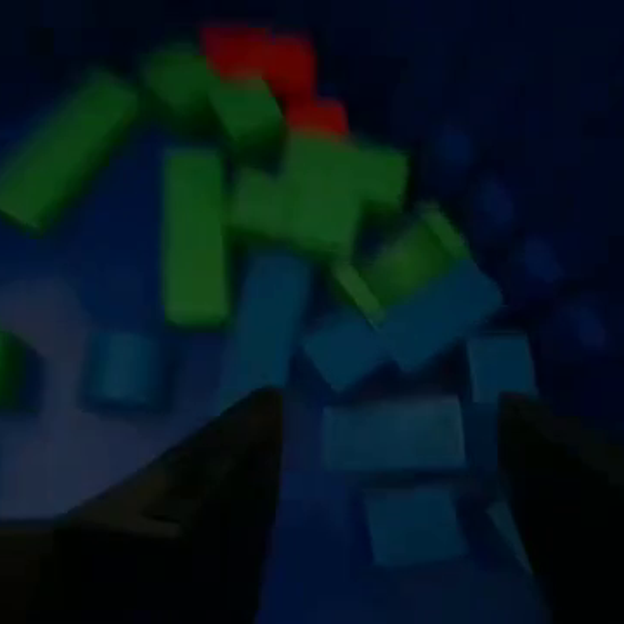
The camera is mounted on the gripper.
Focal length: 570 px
If the camera image is displayed rotated a half-turn, which side, left or right, would the long blue block @ (429, 321) be on relative to the long green brick @ (44, 175)?
left
Is it false that the long green brick @ (44, 175) sits right of the photo's centre?
yes
